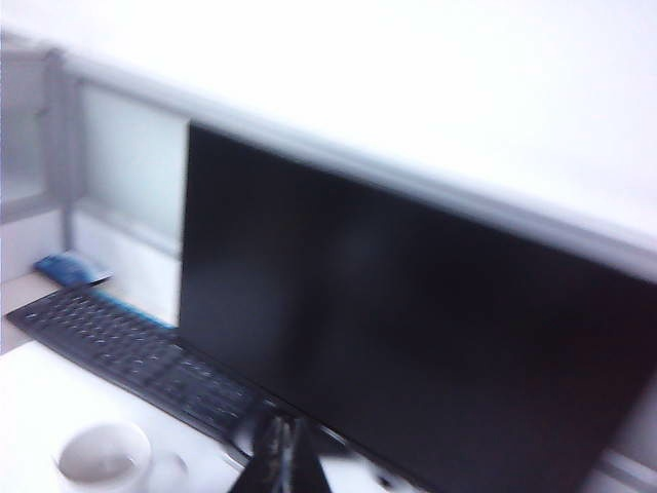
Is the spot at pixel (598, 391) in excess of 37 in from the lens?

nope

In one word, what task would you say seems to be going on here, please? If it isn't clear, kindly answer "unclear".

Unclear

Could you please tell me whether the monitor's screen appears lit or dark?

Dark, apparently off

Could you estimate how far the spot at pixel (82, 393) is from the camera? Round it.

about 26 in

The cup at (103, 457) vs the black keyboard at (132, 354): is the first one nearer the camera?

yep

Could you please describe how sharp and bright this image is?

The image is blurry and overexposed, with the upper area washed out to white.

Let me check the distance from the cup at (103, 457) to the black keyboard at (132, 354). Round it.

about 9 in

